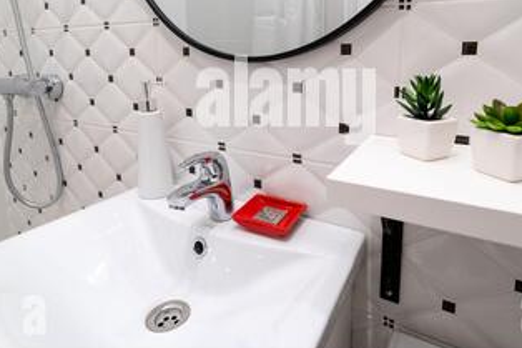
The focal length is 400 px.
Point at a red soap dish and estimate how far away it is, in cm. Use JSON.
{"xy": [270, 215], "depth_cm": 59.5}
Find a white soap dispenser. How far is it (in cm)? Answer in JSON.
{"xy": [153, 152], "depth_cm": 66.8}
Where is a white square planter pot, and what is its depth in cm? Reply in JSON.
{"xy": [509, 155], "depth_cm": 39.5}
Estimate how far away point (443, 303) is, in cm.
54.7
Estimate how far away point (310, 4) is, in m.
0.58
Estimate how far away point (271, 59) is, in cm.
60.6
